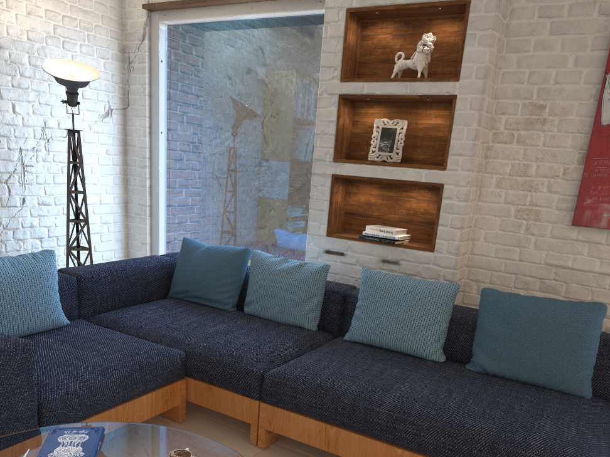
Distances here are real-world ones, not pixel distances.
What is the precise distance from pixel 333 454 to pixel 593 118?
2066 mm

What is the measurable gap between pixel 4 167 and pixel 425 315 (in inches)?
112

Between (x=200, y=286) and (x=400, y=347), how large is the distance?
1330 millimetres

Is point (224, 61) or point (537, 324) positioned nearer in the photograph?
point (537, 324)

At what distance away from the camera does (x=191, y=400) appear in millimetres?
2656

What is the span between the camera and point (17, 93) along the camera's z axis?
3708 mm

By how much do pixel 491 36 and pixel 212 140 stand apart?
2051mm

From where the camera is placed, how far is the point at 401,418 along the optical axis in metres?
2.08

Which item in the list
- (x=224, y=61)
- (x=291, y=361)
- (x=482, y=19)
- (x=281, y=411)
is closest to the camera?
(x=281, y=411)

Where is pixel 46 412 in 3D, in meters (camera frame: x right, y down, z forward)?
(-0.98, 0.69, 1.97)

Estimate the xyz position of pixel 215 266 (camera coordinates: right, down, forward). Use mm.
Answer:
(-547, 234, 3356)

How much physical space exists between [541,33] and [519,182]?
0.72 m

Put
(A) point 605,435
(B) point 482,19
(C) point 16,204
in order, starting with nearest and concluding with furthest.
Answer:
1. (A) point 605,435
2. (B) point 482,19
3. (C) point 16,204

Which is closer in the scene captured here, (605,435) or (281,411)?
(605,435)

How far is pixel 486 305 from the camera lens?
8.44ft

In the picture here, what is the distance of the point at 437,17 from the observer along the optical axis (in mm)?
3198

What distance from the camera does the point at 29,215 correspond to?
12.5 feet

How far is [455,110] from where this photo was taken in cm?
299

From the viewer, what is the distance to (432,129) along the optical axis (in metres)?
3.23

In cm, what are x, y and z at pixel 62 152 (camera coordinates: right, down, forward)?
(-171, -52, 401)

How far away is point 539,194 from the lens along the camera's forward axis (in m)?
2.96

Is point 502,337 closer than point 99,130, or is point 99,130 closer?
point 502,337

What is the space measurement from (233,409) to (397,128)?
1.83m
